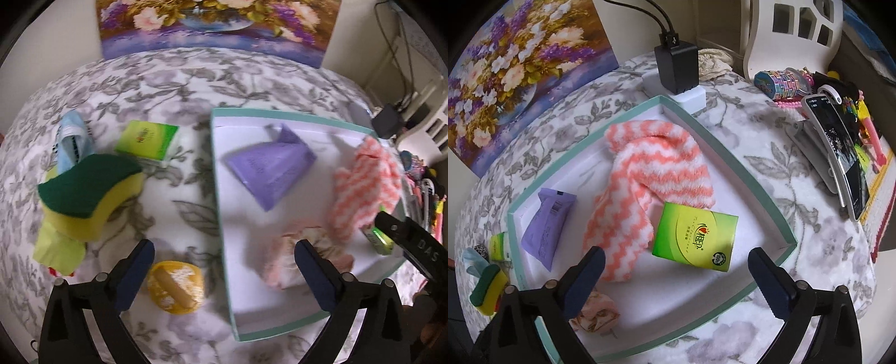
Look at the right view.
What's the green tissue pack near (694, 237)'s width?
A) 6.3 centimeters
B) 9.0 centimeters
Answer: A
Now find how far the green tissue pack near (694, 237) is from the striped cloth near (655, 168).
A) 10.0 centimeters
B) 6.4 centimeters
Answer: B
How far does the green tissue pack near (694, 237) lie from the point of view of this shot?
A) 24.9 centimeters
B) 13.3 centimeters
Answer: B
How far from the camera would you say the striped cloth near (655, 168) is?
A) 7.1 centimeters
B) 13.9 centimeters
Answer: B
